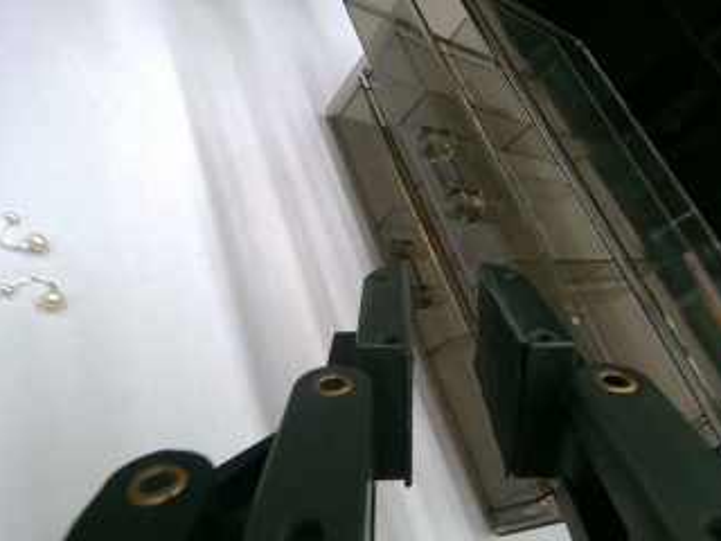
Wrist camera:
Operator: Say the depth of the earrings at pixel (30, 240). (Unit: centimetres)
Robot: ~16.8cm
Operator: Report the depth value at point (481, 479). (Unit: centimetres)
Robot: ~20.5cm
Operator: What's the camera's distance to point (188, 125) in centimetres?
Robot: ~22.9cm
Operator: Point (77, 497) and point (406, 237): which of them is farther from the lens?
Robot: point (406, 237)
Operator: Measured from the camera, is point (262, 258) farther than point (296, 411)? Yes or no?
Robot: yes
Operator: Distance of point (550, 50) from camera < 35cm? Yes or no?
Robot: yes
